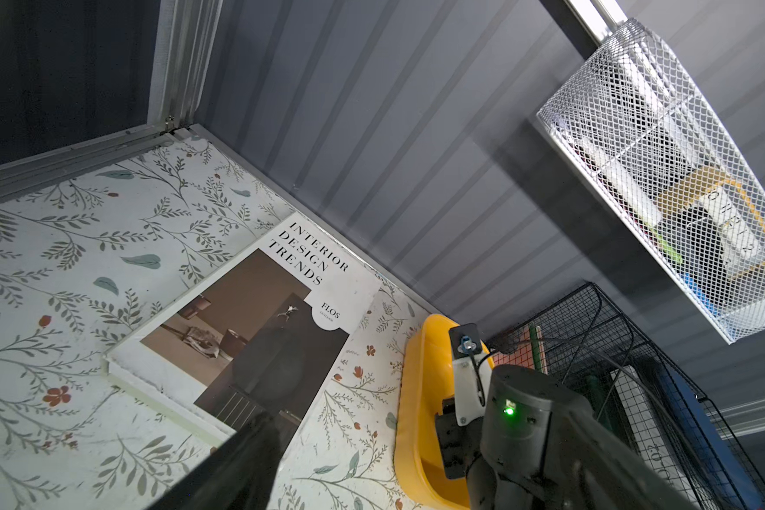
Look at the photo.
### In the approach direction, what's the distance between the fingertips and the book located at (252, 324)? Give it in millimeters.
188 millimeters.

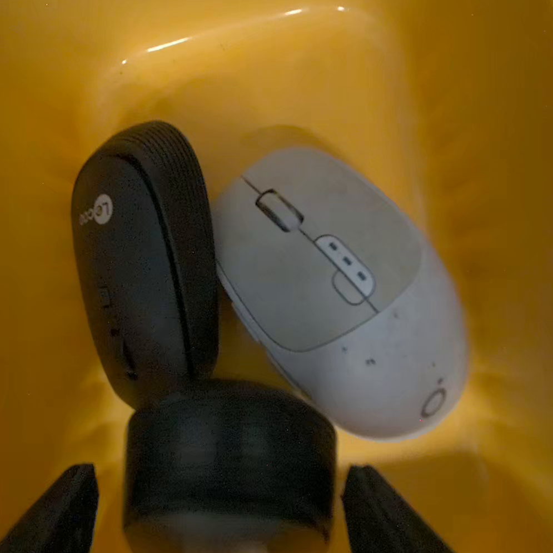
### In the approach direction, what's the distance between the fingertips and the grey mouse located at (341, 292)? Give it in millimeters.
35 millimeters.

